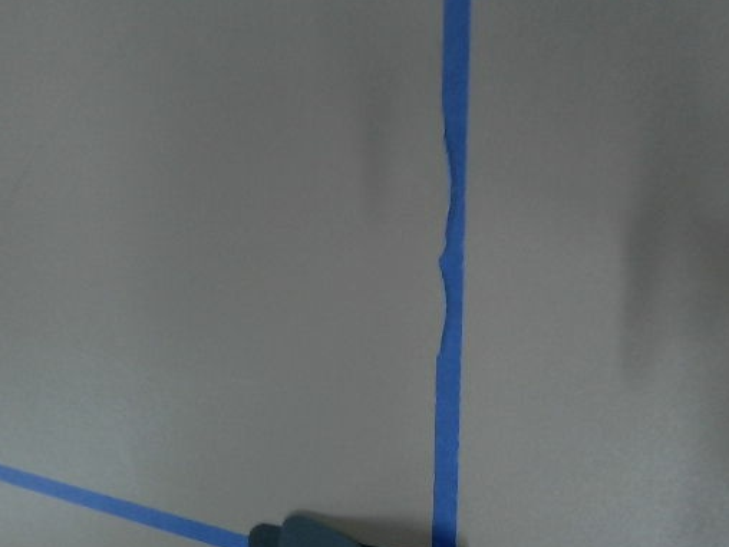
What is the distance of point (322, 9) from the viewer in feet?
0.846

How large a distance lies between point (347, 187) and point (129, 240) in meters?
0.121

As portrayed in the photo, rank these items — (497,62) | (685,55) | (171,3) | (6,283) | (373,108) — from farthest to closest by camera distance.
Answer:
(6,283)
(171,3)
(373,108)
(497,62)
(685,55)

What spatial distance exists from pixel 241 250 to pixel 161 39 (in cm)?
10.0

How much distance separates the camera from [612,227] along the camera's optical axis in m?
0.222

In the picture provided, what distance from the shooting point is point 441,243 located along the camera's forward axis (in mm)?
250

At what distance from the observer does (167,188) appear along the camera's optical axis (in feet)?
0.998

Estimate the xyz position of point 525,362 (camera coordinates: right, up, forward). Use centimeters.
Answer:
(5.9, -3.3, 24.2)

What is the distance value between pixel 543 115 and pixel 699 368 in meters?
0.099

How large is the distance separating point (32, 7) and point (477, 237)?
0.249 m

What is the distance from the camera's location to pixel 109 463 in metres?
0.347

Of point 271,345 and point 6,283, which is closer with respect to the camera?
point 271,345

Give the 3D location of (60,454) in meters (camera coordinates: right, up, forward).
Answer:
(-0.165, -0.098, 0.363)

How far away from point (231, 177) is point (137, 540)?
7.83 inches

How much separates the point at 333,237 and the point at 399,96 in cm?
6.1

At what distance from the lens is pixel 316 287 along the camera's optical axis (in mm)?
277

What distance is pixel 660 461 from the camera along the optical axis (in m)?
0.225

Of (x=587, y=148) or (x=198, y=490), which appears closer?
(x=587, y=148)

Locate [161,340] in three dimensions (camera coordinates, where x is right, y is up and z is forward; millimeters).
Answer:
(-97, -32, 319)

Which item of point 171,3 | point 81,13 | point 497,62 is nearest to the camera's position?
point 497,62

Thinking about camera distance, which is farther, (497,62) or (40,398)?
(40,398)

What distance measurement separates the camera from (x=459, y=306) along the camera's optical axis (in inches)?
9.84

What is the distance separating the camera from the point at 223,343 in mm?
303
